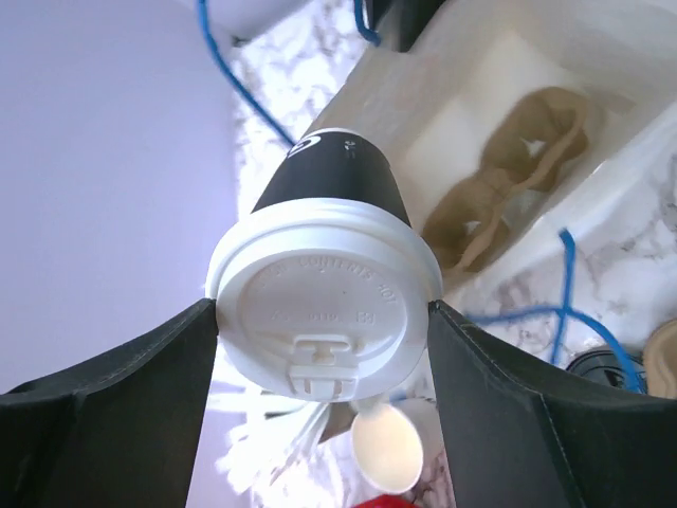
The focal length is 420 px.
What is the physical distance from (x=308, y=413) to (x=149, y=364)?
1.209ft

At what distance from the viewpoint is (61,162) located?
54.5cm

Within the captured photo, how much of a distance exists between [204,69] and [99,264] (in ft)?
1.37

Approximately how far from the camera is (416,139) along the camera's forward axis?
547mm

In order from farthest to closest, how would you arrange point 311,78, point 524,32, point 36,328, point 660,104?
1. point 311,78
2. point 36,328
3. point 524,32
4. point 660,104

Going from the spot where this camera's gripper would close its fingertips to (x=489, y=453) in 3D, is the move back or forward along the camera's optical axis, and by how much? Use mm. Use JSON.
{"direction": "back", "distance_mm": 62}

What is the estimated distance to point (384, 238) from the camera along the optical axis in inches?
5.24

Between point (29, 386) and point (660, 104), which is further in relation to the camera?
point (660, 104)

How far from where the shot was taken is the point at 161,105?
2.229 ft

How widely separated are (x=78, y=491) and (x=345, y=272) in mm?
87

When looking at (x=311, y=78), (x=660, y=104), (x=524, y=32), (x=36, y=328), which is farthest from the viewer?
(x=311, y=78)

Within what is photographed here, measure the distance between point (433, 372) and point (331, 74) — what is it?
614mm

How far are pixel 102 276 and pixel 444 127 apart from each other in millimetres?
502

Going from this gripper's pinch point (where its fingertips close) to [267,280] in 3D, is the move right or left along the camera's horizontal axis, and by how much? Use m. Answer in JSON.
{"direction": "left", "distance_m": 0.018}

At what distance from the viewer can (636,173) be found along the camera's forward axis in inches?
15.78

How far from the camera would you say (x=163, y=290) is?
2.085ft

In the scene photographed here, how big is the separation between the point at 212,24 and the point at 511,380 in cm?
90.9

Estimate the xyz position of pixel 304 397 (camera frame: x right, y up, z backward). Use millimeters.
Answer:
(-15, -54, -162)

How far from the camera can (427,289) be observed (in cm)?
14.2

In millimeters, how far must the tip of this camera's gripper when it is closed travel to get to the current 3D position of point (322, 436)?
317

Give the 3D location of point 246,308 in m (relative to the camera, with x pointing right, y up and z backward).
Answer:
(-0.033, -0.017, -0.145)

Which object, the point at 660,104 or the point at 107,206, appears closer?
the point at 660,104

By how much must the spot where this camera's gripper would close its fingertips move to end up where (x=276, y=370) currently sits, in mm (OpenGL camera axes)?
(-18, -23, -7)

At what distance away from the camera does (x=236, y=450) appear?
16.96 inches

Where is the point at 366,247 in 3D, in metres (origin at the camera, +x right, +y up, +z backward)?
(0.008, 0.004, -0.130)

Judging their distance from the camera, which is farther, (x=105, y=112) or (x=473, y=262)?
(x=105, y=112)

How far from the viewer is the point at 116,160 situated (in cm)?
60.6
